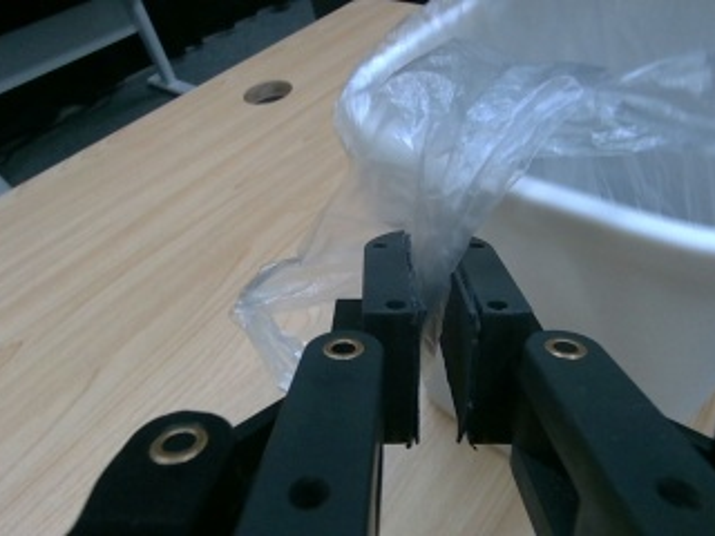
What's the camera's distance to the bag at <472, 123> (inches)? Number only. 4.0
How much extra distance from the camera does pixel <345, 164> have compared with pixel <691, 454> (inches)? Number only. 13.0
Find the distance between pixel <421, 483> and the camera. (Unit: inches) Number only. 8.3
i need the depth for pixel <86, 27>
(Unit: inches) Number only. 68.8
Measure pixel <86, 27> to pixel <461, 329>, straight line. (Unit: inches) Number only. 83.0
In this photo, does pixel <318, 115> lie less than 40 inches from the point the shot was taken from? Yes.
